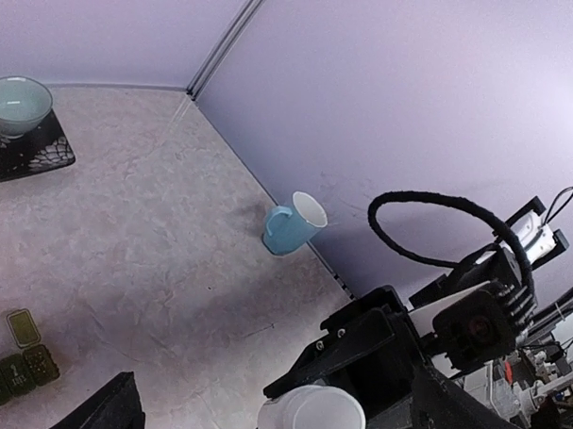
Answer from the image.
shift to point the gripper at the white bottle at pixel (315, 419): right by 1.5 cm; down by 2.7 cm
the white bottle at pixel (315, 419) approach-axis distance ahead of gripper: 0.5 cm
